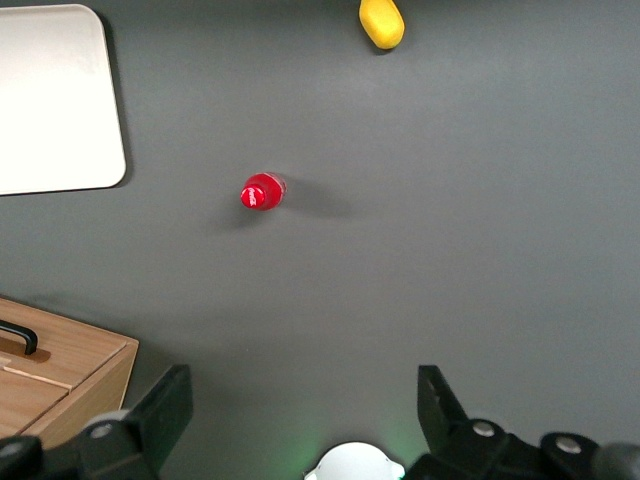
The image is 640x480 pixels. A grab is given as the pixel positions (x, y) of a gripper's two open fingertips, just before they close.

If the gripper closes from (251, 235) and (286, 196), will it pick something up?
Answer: No

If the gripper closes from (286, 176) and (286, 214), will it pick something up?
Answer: No

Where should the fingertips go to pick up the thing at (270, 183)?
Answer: [[253, 174], [271, 215]]

